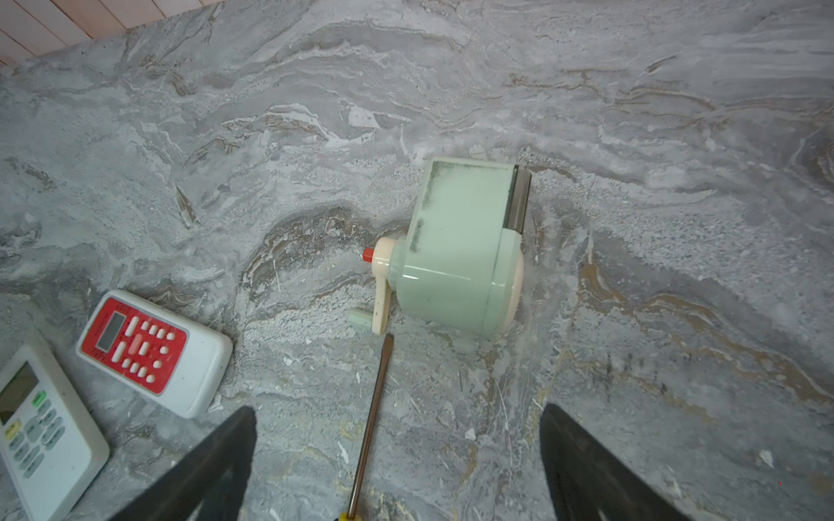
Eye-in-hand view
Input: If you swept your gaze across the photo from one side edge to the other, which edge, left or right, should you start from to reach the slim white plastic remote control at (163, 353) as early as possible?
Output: left
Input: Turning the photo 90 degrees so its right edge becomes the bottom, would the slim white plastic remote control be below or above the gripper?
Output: above
